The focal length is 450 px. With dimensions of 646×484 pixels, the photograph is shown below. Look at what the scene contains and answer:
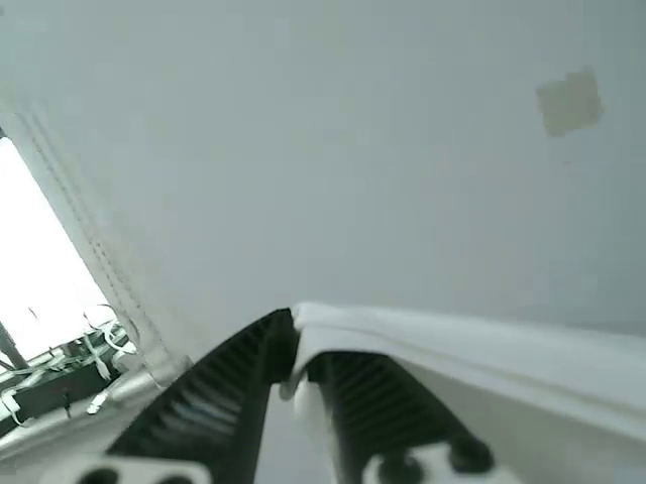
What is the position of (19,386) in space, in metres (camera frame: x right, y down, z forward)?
(-0.585, 0.278, 0.882)

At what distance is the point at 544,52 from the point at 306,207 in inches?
11.89

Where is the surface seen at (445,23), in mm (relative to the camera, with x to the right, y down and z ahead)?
(125, -221, 460)

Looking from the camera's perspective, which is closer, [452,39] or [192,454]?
[192,454]

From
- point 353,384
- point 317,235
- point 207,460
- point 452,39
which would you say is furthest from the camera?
point 317,235

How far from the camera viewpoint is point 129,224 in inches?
24.83

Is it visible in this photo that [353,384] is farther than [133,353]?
No

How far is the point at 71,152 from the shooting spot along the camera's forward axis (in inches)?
22.93

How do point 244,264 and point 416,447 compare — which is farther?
point 244,264

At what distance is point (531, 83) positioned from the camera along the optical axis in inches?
18.78

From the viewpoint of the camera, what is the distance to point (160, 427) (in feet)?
0.282

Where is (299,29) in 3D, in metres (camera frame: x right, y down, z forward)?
(-0.023, -0.223, 0.477)

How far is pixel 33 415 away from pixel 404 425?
0.996m

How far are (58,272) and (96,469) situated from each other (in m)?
1.028

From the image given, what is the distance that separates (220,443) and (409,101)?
0.467m

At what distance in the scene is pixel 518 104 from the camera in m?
0.485

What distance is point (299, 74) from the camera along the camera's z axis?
49.8 cm

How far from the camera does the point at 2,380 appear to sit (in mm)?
974

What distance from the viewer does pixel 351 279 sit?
57.8 cm

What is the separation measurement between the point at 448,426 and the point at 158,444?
0.054 metres

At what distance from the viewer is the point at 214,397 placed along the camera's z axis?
0.094 meters

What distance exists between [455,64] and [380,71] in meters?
0.078

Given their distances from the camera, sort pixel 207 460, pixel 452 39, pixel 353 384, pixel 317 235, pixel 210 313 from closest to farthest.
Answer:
pixel 207 460 → pixel 353 384 → pixel 452 39 → pixel 317 235 → pixel 210 313
